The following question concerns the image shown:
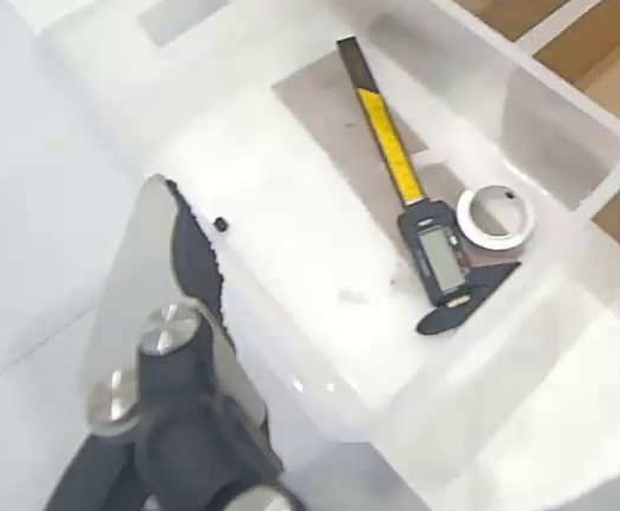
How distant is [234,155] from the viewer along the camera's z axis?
0.417m

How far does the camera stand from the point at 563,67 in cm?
35.4

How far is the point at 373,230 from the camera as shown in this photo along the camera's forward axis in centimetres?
37.2

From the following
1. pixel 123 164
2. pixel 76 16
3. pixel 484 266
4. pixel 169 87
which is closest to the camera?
pixel 123 164

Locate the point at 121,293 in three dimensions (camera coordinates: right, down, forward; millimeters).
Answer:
(-30, 6, 108)

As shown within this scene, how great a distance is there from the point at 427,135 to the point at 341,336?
0.147m

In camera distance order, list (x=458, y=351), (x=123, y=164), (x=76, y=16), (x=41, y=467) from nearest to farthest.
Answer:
(x=458, y=351), (x=123, y=164), (x=76, y=16), (x=41, y=467)

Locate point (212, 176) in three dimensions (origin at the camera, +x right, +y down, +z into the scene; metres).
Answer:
(-0.063, -0.053, 0.414)

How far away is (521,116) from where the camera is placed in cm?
32.3

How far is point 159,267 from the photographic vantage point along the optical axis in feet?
0.355

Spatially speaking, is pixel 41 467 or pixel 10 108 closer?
pixel 41 467

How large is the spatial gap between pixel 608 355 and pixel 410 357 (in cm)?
11.4

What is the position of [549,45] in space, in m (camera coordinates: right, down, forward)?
(0.147, -0.131, 0.326)

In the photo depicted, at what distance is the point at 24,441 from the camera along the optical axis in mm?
1152

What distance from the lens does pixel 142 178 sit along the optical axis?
1.015 feet

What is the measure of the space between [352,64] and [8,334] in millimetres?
1031

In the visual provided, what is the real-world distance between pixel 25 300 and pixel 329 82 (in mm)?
1011

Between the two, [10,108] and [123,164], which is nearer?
[123,164]

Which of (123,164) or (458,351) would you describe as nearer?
(458,351)

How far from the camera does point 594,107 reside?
264 mm

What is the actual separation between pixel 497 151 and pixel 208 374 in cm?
32.5

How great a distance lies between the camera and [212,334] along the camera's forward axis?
0.097m

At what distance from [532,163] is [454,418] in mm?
164
